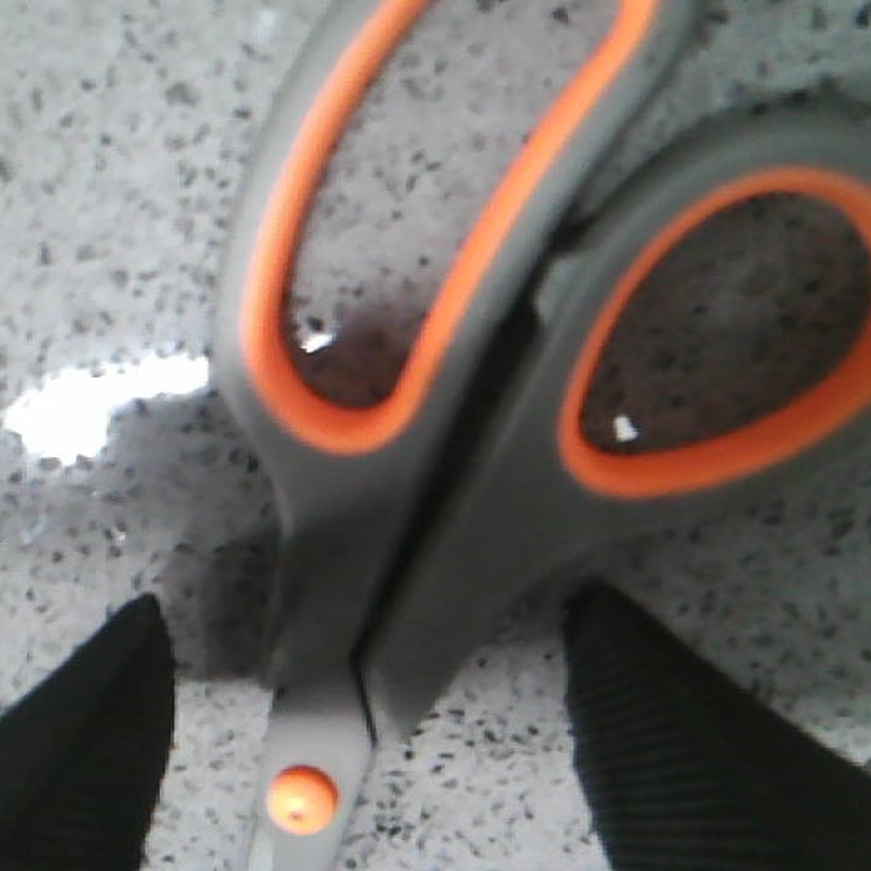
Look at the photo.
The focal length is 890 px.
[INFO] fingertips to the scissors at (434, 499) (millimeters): 24
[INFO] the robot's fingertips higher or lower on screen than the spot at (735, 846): higher
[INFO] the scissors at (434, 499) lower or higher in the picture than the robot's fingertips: higher
